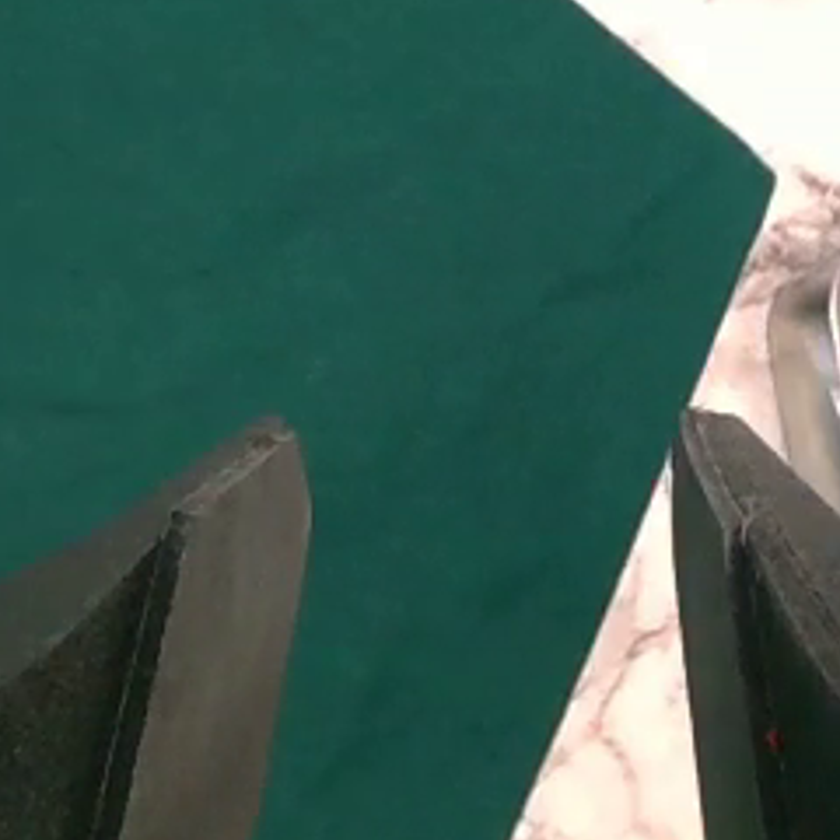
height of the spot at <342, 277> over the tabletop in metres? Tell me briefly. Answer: It's 0.000 m up.
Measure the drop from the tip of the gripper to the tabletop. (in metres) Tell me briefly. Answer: The drop is 0.277 m.
